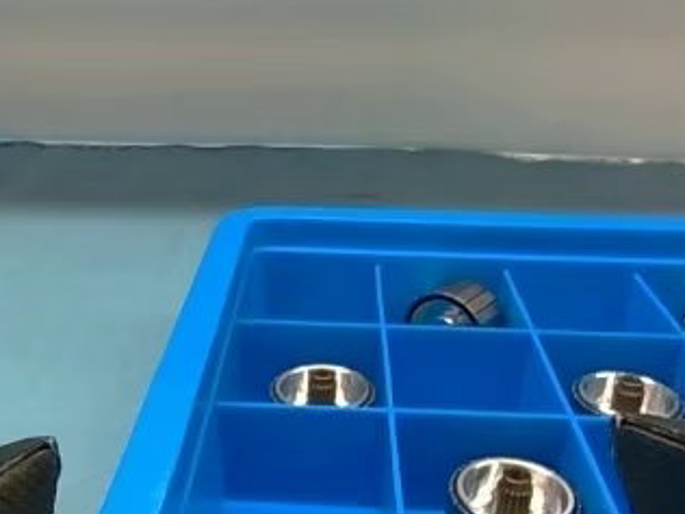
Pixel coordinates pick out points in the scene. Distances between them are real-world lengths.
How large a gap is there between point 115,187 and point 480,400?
322 mm

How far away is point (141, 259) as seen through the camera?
17.30 inches

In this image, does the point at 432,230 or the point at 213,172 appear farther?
the point at 213,172

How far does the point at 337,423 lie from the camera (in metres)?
0.24

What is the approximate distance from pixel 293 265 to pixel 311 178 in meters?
0.24

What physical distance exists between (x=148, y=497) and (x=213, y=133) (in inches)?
18.17

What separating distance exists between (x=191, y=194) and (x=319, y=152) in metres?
0.12

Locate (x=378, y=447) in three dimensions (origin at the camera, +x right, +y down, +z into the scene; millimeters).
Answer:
(10, 55, 245)

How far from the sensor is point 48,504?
9.6 cm

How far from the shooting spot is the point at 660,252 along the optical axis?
338mm

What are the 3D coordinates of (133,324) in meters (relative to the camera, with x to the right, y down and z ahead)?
(-0.093, 0.030, 0.373)

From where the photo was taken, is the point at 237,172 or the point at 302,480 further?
the point at 237,172

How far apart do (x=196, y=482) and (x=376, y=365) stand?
9.4cm

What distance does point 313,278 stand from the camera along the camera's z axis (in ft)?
1.08

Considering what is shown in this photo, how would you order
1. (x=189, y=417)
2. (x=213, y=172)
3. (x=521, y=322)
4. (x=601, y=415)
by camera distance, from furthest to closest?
(x=213, y=172) > (x=521, y=322) > (x=601, y=415) > (x=189, y=417)

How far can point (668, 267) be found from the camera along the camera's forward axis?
336 millimetres

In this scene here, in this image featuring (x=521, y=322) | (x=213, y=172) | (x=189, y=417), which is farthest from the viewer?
(x=213, y=172)

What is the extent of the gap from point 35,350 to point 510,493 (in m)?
0.21

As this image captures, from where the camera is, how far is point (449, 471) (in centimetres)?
24.5

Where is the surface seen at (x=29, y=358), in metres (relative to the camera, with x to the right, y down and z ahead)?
(-0.129, 0.042, 0.340)

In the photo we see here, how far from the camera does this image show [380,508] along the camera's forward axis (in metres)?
0.24

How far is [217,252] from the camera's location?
301mm

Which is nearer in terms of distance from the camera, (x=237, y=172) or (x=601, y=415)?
(x=601, y=415)
